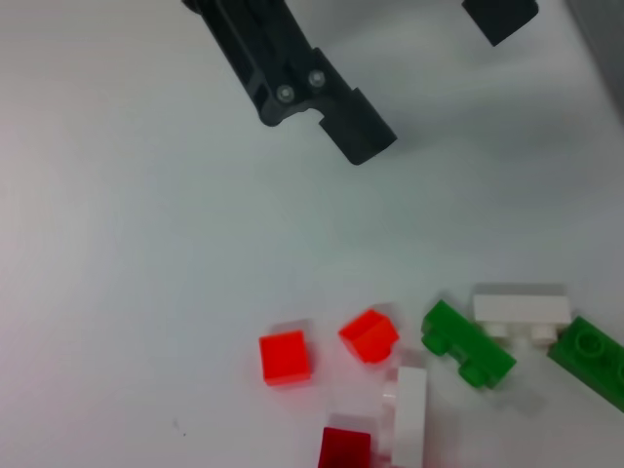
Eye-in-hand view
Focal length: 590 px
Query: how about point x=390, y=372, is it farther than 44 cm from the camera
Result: No.
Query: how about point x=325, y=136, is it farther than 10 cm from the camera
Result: Yes.
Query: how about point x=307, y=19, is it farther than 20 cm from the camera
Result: Yes.
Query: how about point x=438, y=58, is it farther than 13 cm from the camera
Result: Yes.
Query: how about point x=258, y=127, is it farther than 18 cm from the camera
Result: Yes.
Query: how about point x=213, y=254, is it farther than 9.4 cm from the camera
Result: Yes.
